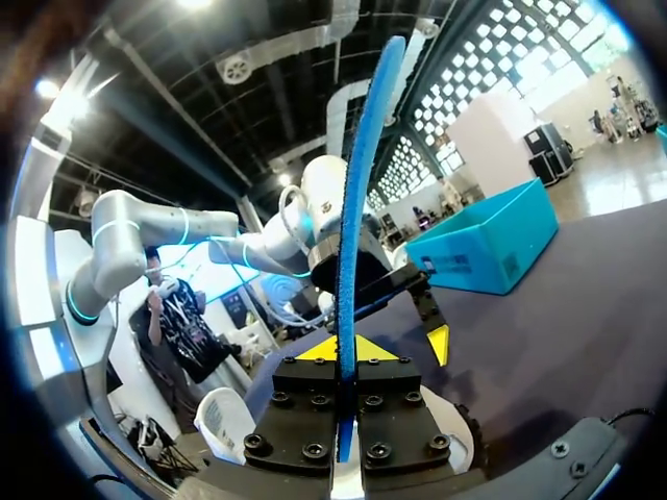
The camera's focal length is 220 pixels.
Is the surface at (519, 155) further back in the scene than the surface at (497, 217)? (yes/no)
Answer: Yes.
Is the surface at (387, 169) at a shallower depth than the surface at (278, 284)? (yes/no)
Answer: No.
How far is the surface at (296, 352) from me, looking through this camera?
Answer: ~2.2 ft.
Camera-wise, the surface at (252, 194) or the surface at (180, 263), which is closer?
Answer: The surface at (180, 263).
